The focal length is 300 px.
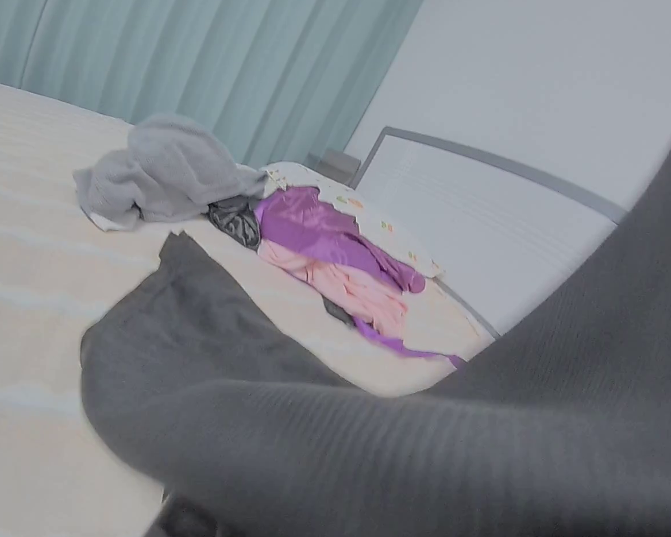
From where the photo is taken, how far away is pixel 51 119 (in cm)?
45.0

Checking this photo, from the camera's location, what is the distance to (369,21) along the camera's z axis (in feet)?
4.47

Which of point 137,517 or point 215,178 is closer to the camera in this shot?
point 137,517

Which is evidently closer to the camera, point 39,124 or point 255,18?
point 39,124

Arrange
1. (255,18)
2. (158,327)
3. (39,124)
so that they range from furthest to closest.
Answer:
(255,18)
(39,124)
(158,327)

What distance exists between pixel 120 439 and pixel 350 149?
5.577ft

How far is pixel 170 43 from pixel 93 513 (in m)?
1.58

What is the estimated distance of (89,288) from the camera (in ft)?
0.55

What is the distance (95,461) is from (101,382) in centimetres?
4.5

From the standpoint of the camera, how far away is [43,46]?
698 mm

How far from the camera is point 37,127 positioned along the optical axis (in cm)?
35.7

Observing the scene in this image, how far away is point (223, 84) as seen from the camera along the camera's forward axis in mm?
1208

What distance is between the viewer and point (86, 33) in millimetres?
782

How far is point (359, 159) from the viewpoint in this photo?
151.9 cm

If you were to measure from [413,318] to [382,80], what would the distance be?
4.993ft

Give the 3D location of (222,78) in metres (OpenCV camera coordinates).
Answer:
(-0.486, -0.909, 1.191)

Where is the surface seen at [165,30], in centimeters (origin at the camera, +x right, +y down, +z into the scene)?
(-67.8, -108.9, 96.0)

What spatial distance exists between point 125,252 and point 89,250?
3.5 centimetres

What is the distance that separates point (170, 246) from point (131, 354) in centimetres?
15.0

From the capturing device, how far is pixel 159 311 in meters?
0.20

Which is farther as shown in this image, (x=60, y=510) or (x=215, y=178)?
(x=215, y=178)

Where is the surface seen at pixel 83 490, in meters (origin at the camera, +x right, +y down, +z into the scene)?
(-0.099, 0.097, 0.076)

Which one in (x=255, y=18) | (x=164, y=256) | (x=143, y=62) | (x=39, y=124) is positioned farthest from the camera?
(x=255, y=18)
